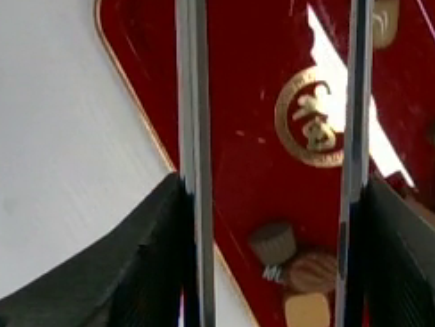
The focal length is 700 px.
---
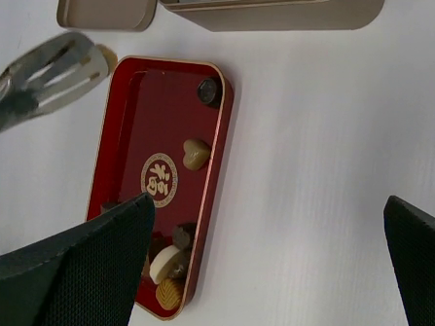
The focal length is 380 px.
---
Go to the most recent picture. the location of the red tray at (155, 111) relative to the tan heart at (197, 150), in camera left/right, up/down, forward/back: 0.054 m to the left, 0.042 m up and 0.050 m forward
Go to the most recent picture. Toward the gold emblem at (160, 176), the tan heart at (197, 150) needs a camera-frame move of 0.045 m to the left, 0.026 m down and 0.038 m forward.
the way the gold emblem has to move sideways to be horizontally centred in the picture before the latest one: left.
